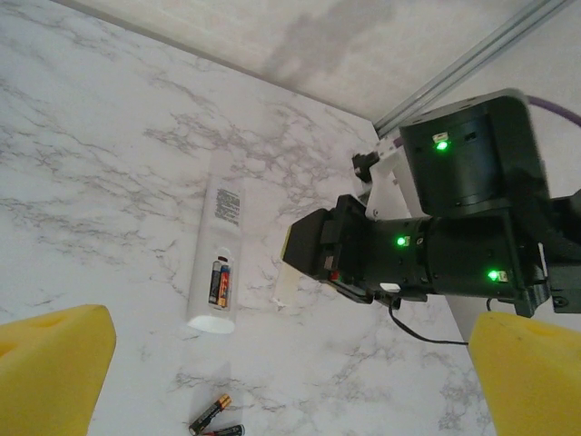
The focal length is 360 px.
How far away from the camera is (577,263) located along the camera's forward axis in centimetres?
17.5

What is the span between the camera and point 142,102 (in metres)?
0.43

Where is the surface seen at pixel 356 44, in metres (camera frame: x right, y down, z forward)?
(0.119, -0.305, 0.629)

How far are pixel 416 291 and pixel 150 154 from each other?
1.041 ft

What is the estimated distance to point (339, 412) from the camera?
41.2 cm

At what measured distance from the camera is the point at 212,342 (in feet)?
1.16

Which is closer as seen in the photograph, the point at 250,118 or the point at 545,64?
the point at 250,118

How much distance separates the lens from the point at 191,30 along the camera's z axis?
1.692 feet

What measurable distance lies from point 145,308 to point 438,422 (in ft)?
1.50

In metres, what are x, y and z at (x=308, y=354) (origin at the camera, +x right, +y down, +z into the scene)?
(0.022, 0.164, 0.422)

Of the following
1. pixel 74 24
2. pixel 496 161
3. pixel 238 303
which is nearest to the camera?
pixel 496 161

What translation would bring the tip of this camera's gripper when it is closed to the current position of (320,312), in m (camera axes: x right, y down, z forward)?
(0.040, 0.096, 0.371)

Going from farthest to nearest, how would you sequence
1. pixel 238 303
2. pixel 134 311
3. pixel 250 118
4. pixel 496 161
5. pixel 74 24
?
pixel 250 118 → pixel 74 24 → pixel 238 303 → pixel 134 311 → pixel 496 161

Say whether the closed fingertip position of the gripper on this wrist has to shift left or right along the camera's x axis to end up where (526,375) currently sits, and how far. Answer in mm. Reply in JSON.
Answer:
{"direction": "right", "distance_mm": 49}

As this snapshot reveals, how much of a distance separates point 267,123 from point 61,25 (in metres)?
0.29

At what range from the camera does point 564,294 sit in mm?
184

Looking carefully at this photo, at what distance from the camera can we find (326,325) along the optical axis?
0.46 m

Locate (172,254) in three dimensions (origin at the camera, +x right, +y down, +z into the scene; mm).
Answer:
(-121, 40, 367)

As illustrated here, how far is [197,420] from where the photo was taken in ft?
1.00

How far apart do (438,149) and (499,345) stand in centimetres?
13.9

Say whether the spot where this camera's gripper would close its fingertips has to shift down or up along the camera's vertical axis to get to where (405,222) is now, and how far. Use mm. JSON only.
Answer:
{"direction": "up", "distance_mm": 25}

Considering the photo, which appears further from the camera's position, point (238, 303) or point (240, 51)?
point (240, 51)

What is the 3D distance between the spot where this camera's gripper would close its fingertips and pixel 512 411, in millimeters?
54

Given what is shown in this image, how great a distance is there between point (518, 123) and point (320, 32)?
47.8 centimetres

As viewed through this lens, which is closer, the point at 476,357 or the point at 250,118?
the point at 476,357

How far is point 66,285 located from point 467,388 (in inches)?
24.79

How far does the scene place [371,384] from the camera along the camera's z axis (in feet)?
1.53
